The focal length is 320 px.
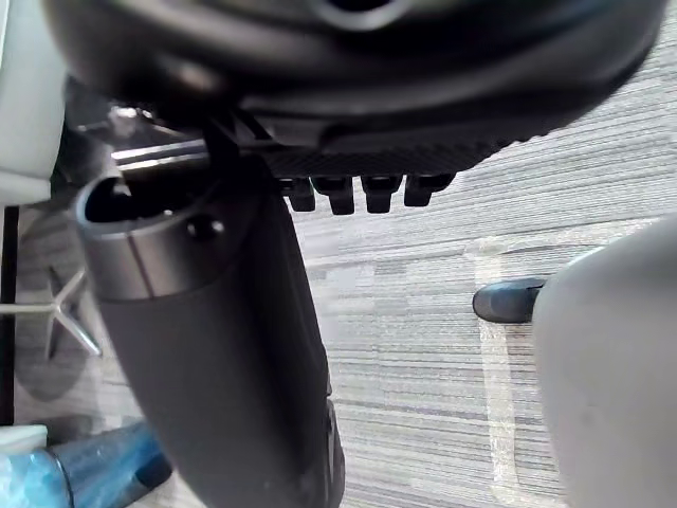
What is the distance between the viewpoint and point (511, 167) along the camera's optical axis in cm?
53.0

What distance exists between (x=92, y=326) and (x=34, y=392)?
0.47 metres

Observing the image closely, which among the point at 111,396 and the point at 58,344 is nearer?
the point at 111,396

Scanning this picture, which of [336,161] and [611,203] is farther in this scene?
[611,203]

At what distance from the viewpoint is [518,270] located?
50.9cm

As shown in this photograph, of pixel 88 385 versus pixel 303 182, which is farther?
pixel 88 385

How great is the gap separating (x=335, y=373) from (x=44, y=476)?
0.59 m

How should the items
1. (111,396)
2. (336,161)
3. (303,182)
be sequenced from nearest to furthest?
(336,161) → (303,182) → (111,396)

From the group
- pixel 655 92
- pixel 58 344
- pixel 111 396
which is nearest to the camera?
pixel 655 92

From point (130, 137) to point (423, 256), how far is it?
1.835 ft

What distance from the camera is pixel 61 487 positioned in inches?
23.34

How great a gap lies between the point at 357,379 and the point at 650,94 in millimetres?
658

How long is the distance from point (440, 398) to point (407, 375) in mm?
65

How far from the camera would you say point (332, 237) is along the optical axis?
2.181 feet

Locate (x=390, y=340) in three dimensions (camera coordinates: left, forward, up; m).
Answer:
(-0.085, 0.591, -0.152)

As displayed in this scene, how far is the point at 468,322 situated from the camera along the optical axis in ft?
1.76

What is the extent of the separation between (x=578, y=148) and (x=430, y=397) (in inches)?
18.47

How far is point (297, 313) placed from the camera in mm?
62

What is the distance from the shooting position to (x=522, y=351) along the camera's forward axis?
49.8cm

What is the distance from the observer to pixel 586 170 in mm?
484

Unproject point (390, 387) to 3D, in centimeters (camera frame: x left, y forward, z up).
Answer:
(-8.4, 58.5, -23.8)

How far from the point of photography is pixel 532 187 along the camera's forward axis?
1.684 feet

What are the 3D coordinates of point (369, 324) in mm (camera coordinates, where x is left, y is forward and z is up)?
(-47, 612, -127)
